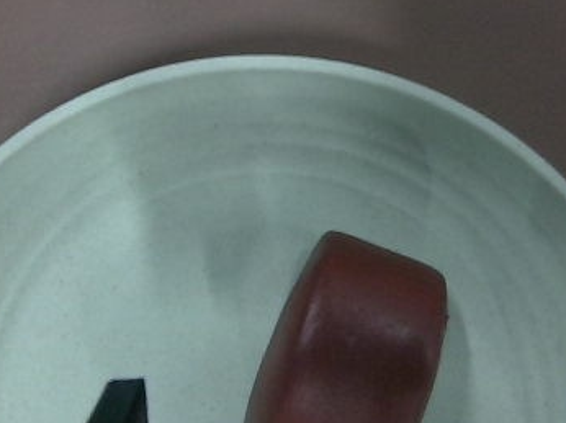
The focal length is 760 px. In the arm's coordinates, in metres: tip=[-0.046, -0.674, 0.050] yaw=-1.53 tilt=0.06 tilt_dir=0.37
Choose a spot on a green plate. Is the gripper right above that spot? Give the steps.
Green plate: at (134, 235)
Where the gripper would land: (354, 387)
Offset right in the image ≈ -0.056 m
Offset up in the image ≈ 0.027 m
Image right, in the arm's axes = (cos(yaw), sin(yaw)) = (cos(-1.53), sin(-1.53)) = (0.041, -0.999)
Image up, in the arm's axes = (-sin(yaw), cos(yaw)) = (0.999, 0.041)
Move = offset right · image right + offset up · image up = -0.056 · (0.041, -0.999) + 0.027 · (0.999, 0.041) = (0.025, 0.057) m
Goal = tip + move = (-0.046, -0.674) + (0.025, 0.057) = (-0.021, -0.617) m
Distance to move = √(0.025² + 0.057²) = 0.062 m
Lined up (within 0.02 m)? 0.062 ≥ 0.02, so no
